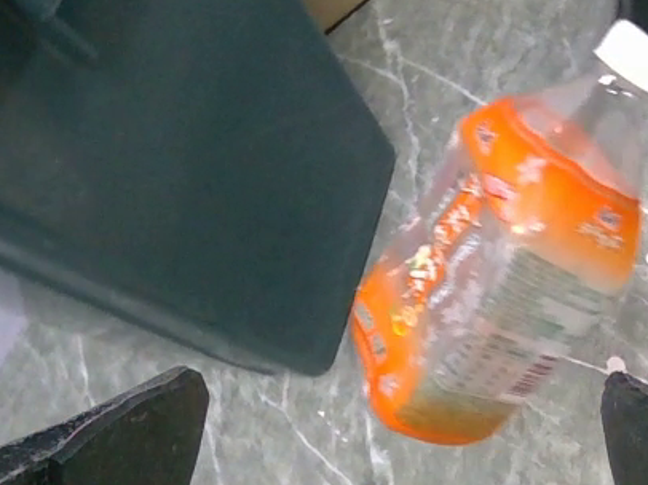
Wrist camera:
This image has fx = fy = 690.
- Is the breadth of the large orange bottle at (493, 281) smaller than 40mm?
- Nope
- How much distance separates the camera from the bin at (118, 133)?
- 319mm
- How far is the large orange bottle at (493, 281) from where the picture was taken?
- 265mm
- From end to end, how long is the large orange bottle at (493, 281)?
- 189mm
